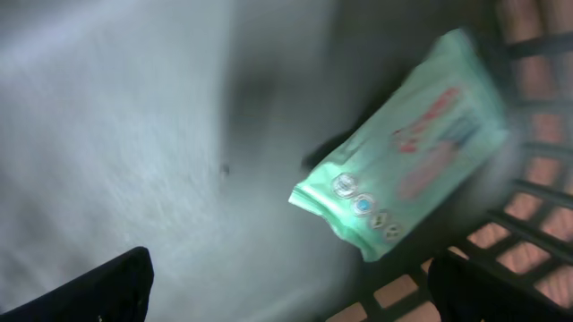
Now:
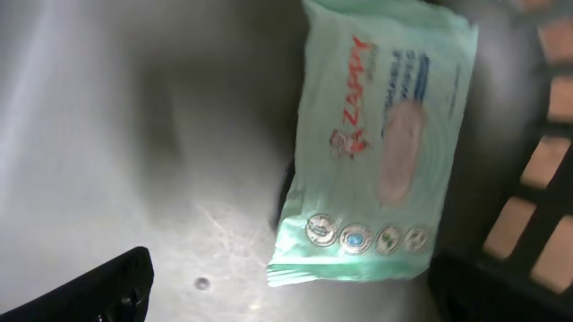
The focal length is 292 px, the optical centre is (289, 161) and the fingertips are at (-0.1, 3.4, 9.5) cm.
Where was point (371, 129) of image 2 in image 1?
[422, 144]
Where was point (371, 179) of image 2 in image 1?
[400, 174]
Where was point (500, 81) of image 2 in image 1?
[494, 174]
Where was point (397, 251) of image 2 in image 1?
[377, 232]
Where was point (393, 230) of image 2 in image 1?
[386, 216]
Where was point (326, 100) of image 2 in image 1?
[410, 108]
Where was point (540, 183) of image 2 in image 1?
[479, 245]
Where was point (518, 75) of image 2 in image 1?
[505, 177]
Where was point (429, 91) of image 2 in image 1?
[464, 148]
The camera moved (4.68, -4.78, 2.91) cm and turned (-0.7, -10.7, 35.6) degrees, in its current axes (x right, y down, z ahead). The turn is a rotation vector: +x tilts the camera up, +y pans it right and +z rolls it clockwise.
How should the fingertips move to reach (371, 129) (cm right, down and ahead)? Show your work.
In image 1: (422, 144)
Lens distortion: small
With the camera's turn undone = (422, 144) rotated by (0.7, 10.7, -35.6) degrees = (450, 39)
Parallax in y = 39 - 129 = -90 px
Pixels from centre = 39 - 161 = -122 px
Depth = (focal length * move down - pixels from centre * move ahead) / parallax = (292 * (-4.78) - (-122) * 2.91) / (-90) = (-1395.76 - (-355.02)) / (-90) = -1040.74 / (-90) = 11.6 cm
Right of the camera = (x - centre x) * depth / focal length = (371 - 289) * 11.6 / 292 = 3.3 cm
Down from the camera = (y - centre y) * depth / focal length = (129 - 161) * 11.6 / 292 = -1.3 cm
Offset = (right, down, depth) - fingertips = (3.3, -1.3, 11.6) - (-0.1, 3.4, 9.5) = (3.4, -4.7, 2.1) cm
If I closed now, would that point be between the fingertips? no
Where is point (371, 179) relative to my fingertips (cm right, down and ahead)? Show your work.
In image 1: (400, 174)
Lens distortion: small
With the camera's turn undone = (400, 174) rotated by (0.7, 10.7, -35.6) degrees = (448, 81)
Parallax in y = 81 - 179 = -98 px
Pixels from centre = 81 - 161 = -80 px
Depth = (focal length * move down - pixels from centre * move ahead) / parallax = (292 * (-4.78) - (-80) * 2.91) / (-98) = (-1395.76 - (-232.8)) / (-98) = -1162.96 / (-98) = 11.9 cm
Right of the camera = (x - centre x) * depth / focal length = (371 - 289) * 11.9 / 292 = 3.3 cm
Down from the camera = (y - centre y) * depth / focal length = (179 - 161) * 11.9 / 292 = 0.7 cm
Offset = (right, down, depth) - fingertips = (3.3, 0.7, 11.9) - (-0.1, 3.4, 9.5) = (3.4, -2.7, 2.4) cm
If I closed now, would that point be between the fingertips? no
